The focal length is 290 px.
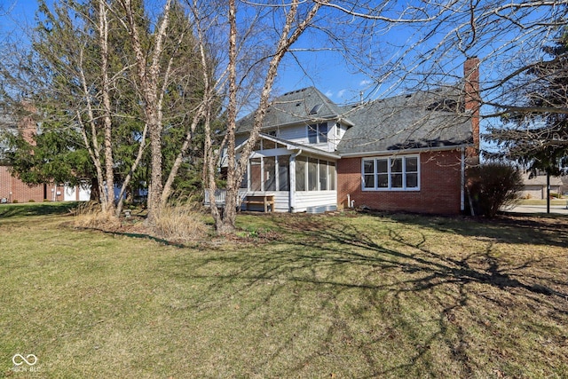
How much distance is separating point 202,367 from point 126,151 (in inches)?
477

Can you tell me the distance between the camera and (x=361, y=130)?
1636 cm

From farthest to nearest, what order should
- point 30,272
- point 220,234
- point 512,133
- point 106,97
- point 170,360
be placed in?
point 106,97
point 220,234
point 512,133
point 30,272
point 170,360

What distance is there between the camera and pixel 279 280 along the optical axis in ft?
13.8

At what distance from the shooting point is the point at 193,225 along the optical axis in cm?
748

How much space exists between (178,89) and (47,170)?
641 centimetres

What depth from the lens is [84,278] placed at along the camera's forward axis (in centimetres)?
427

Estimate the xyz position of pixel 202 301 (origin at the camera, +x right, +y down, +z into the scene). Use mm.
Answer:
(-1000, 1377, 3516)

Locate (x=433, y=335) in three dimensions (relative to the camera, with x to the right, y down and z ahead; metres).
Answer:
(1.43, 1.40, 2.73)

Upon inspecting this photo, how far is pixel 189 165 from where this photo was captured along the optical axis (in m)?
15.3

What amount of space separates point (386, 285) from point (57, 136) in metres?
13.4

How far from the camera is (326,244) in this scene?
655 centimetres

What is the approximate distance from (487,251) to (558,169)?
9159 mm

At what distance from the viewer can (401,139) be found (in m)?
13.5

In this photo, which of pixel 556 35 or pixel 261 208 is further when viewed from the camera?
pixel 261 208

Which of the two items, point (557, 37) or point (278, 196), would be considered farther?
point (278, 196)

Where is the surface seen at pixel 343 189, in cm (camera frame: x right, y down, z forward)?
(332, 0, 1583)

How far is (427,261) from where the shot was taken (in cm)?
518

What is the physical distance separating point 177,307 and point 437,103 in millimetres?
4769

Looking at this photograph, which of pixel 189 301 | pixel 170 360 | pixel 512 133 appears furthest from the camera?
pixel 512 133

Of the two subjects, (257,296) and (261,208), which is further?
(261,208)

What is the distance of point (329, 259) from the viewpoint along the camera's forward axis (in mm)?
5234

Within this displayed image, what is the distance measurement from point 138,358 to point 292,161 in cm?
1118
